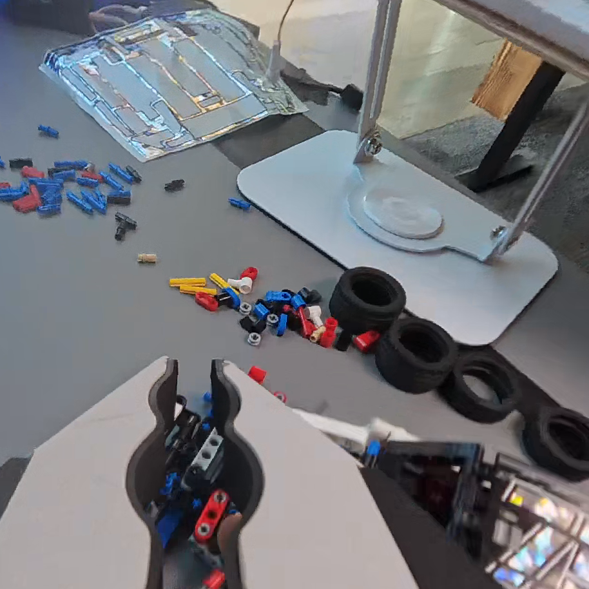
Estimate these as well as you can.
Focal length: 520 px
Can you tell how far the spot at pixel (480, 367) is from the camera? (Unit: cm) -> Depth: 34 cm.
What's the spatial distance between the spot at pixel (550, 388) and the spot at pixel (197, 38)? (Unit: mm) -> About 432 mm apart.
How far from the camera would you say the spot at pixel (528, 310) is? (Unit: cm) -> About 41 cm from the camera.
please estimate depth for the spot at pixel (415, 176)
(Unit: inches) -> About 20 in.
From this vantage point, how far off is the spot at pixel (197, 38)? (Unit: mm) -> 544 mm or so.
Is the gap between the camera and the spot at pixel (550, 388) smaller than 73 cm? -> Yes.
